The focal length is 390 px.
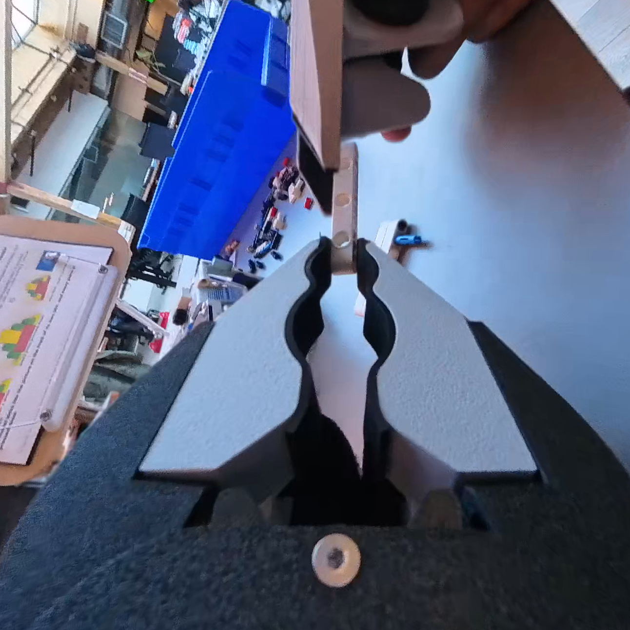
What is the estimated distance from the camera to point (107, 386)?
349.9 centimetres

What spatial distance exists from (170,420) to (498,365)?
0.219 ft

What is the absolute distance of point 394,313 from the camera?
0.319ft

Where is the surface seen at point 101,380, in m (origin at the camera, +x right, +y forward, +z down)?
(-1.777, 3.506, 0.527)

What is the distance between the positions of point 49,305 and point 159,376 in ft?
1.860

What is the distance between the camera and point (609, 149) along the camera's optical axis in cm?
11.8

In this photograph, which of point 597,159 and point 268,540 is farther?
point 597,159

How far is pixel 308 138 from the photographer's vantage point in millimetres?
121

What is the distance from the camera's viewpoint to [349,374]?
8.44 inches

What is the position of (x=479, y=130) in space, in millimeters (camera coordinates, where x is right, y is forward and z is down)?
(78, 173, -87)

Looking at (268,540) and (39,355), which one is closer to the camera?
(268,540)

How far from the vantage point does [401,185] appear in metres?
0.219

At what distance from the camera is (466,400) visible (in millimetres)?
76

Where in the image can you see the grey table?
(584, 275)

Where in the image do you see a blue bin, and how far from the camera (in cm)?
(225, 143), 43.6 cm

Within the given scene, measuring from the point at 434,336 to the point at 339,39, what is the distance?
0.093m

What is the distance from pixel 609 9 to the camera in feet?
2.970

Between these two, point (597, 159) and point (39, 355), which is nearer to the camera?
point (597, 159)

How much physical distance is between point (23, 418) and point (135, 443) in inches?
21.23
